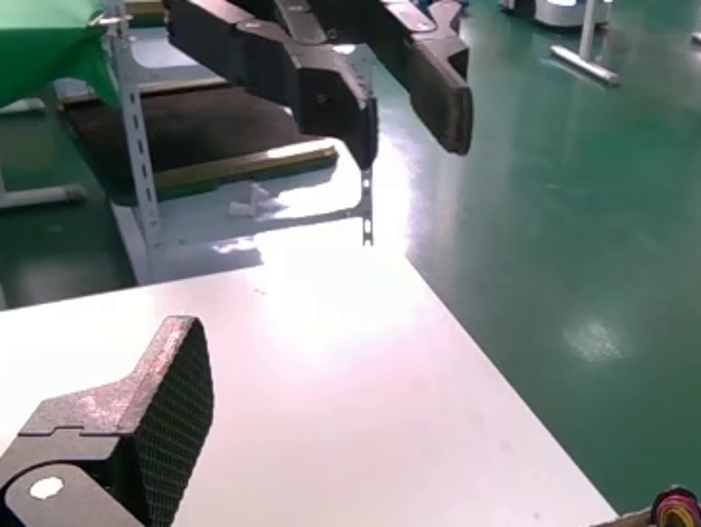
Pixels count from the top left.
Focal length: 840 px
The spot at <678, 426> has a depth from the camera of 5.7 ft.
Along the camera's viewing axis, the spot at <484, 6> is 15.2 ft out.
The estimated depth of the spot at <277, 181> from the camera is 6.1 ft.
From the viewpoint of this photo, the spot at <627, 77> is 12.0 ft away.
